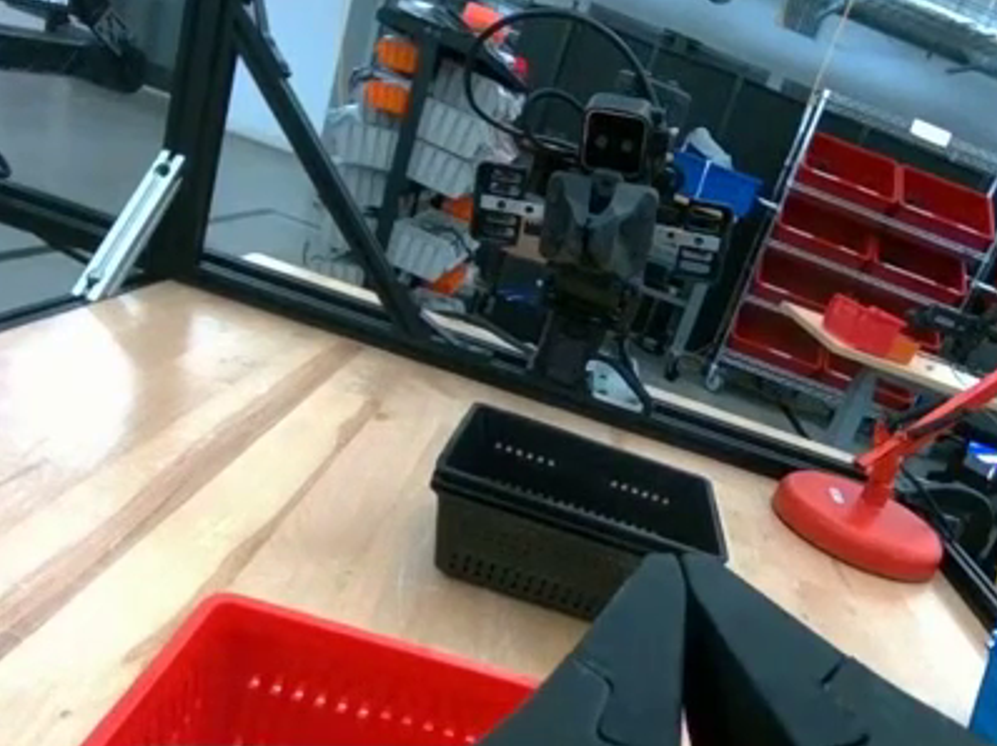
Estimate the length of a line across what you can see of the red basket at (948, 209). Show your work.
Real size ≈ 48.5 cm
Opposite edges: (902, 193), (992, 225)
Size in the image = sqrt((992 - 902)^2 + (225 - 193)^2) = 96 px
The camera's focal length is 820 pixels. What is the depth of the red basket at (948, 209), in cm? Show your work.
Distance from the camera = focal length * real size / size in the image = 820 * 48.5 / 96 = 414.3 cm
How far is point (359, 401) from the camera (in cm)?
60.2
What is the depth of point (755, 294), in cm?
387.7
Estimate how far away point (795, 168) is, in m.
3.890
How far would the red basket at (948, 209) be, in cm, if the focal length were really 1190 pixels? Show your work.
Distance from the camera = focal length * real size / size in the image = 1190 * 48.5 / 96 = 601.2 cm
